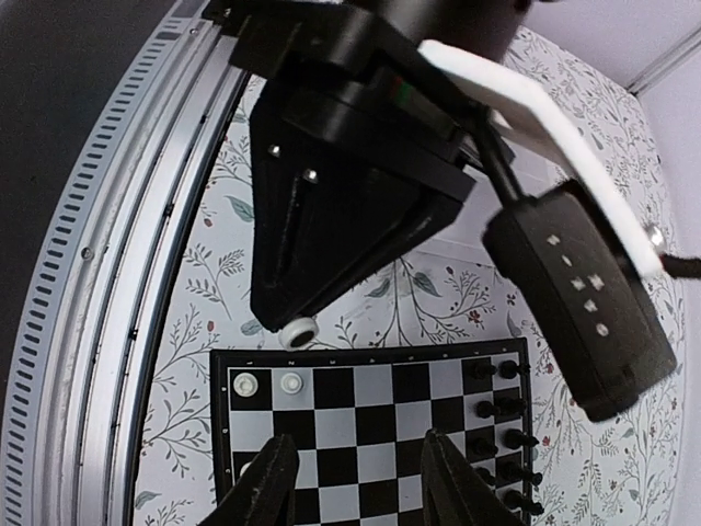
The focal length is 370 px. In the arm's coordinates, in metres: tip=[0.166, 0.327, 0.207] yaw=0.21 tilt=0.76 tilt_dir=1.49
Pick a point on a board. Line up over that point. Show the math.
Board: pixel (362, 413)
Where the gripper would land: (291, 398)
Offset right in the image ≈ 0.054 m
Offset up in the image ≈ -0.014 m
Image right, in the arm's axes = (cos(yaw), sin(yaw)) = (cos(0.21), sin(0.21)) = (0.978, 0.208)
Image up, in the arm's axes = (-sin(yaw), cos(yaw)) = (-0.208, 0.978)
Move = offset right × image right + offset up × image up = 0.054 × (0.978, 0.208) + (-0.014) × (-0.208, 0.978) = (0.056, -0.002) m
New position = tip + move = (0.166, 0.327) + (0.056, -0.002) = (0.222, 0.325) m
Distance to move = √(0.056² + (-0.002)²) = 0.056 m
Already lined up (within 0.02 m)? 0.056 ≥ 0.02, so no
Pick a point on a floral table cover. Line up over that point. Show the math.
Floral table cover: pixel (609, 471)
Where the gripper would land: (291, 398)
Offset right in the image ≈ 0.372 m
Offset up in the image ≈ -0.137 m
Image right, in the arm's axes = (cos(yaw), sin(yaw)) = (cos(0.21), sin(0.21)) = (0.978, 0.208)
Image up, in the arm's axes = (-sin(yaw), cos(yaw)) = (-0.208, 0.978)
Move = offset right × image right + offset up × image up = 0.372 × (0.978, 0.208) + (-0.137) × (-0.208, 0.978) = (0.392, -0.057) m
New position = tip + move = (0.166, 0.327) + (0.392, -0.057) = (0.558, 0.270) m
Distance to move = √(0.392² + (-0.057)²) = 0.396 m
Already lined up (within 0.02 m)? 0.396 ≥ 0.02, so no
